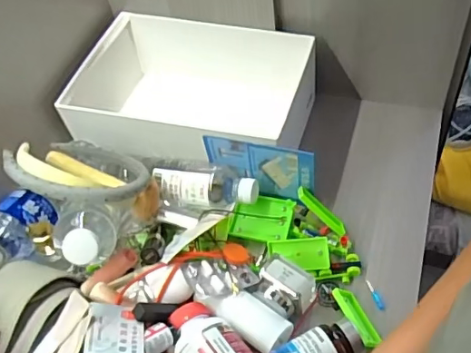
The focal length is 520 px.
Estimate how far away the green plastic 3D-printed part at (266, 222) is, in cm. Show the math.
Endpoints: (229, 219), (293, 219)
Physical size ≈ 8.1 cm
Size in the image = 293 - 229 = 64 px
Depth = focal length · physical size / size in the image = 520 · 8.1 / 64 = 65.8 cm
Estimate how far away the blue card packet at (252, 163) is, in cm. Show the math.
Endpoints: (208, 159), (315, 178)
Physical size ≈ 13.7 cm
Size in the image = √((315 - 208)² + (178 - 159)²) = 109 px
Depth = focal length · physical size / size in the image = 520 · 13.7 / 109 = 65.4 cm
